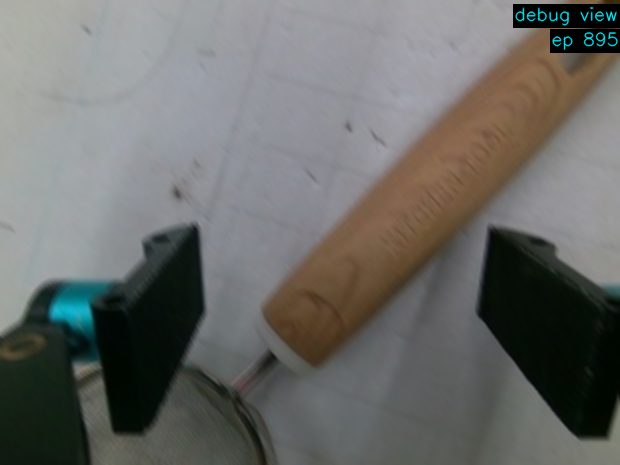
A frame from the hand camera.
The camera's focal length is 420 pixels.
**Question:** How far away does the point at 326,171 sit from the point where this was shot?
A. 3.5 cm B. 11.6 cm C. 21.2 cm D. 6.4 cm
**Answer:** B

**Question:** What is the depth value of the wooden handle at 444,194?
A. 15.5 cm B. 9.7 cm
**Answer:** B

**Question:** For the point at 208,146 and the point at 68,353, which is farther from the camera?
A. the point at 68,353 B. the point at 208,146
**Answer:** B

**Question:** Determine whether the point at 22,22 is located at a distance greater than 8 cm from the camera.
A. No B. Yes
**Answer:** B

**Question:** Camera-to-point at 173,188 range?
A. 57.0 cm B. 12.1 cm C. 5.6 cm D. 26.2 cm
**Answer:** B

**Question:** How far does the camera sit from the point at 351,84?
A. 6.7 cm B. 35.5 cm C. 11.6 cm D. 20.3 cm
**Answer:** C

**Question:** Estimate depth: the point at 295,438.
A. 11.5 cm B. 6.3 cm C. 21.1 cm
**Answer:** A

